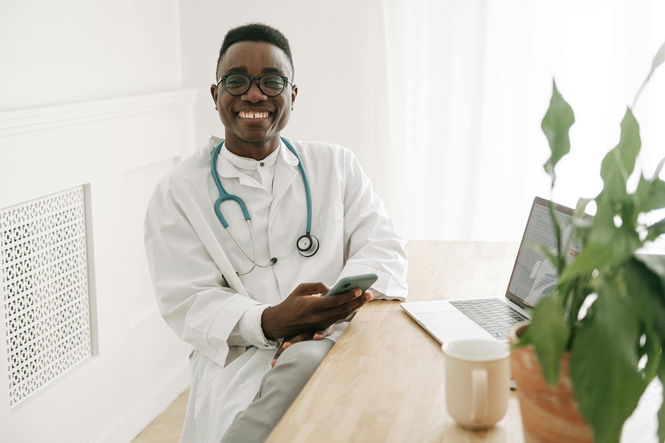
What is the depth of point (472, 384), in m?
0.910
